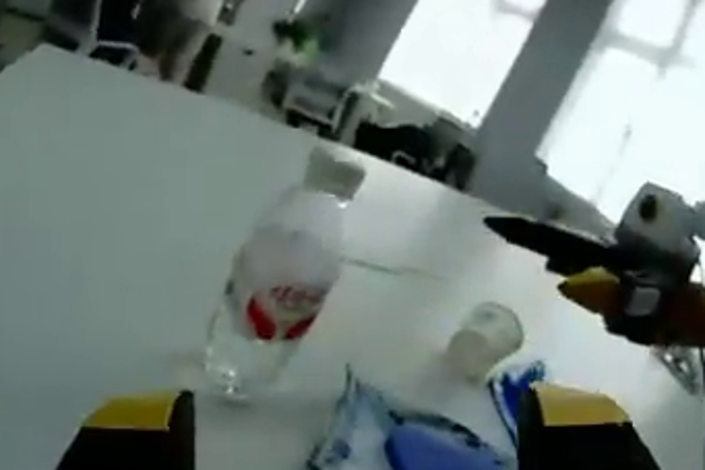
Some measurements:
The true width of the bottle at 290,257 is 5.7 cm.
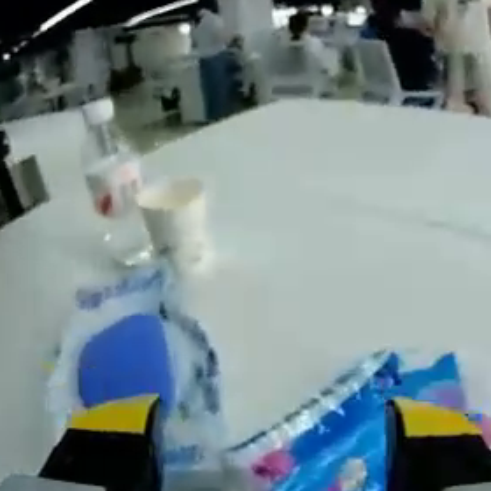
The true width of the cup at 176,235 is 5.5 cm.
